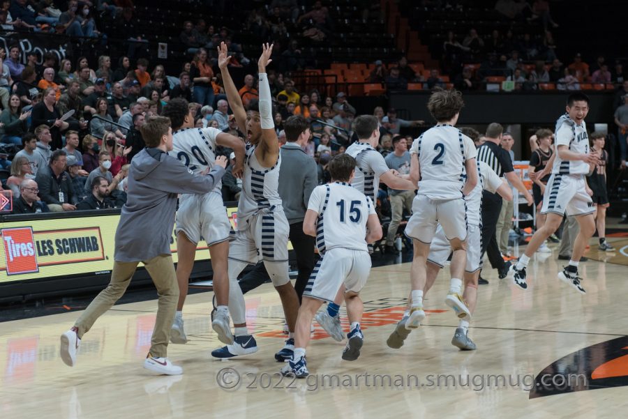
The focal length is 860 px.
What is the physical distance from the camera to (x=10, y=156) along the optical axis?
13250 mm

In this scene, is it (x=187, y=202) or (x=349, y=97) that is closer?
(x=187, y=202)

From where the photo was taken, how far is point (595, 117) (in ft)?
79.3

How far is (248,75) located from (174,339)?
11.5 metres

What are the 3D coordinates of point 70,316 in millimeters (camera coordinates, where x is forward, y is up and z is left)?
(9297, -1158, 2645)

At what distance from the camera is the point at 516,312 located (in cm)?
901

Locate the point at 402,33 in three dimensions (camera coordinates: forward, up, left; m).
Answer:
(26.83, 5.52, -2.78)

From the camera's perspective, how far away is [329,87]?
23.4m

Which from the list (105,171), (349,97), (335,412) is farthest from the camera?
(349,97)

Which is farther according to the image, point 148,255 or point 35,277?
point 35,277

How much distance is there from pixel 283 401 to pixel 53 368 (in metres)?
2.22

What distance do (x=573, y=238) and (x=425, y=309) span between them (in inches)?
200

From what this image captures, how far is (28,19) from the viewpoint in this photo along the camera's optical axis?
16.8 meters

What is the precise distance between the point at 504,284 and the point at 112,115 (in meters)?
7.92

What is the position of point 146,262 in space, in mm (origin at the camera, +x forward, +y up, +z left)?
(6324, -391, 1238)

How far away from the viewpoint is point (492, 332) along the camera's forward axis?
792 cm

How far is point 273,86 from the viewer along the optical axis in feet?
65.1

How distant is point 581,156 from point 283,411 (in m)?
5.60

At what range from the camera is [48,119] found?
44.6 ft

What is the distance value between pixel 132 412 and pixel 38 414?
23.6 inches

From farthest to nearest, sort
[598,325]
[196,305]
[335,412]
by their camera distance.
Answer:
[196,305]
[598,325]
[335,412]

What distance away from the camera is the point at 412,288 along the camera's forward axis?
6961mm

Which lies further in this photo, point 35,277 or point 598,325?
point 35,277
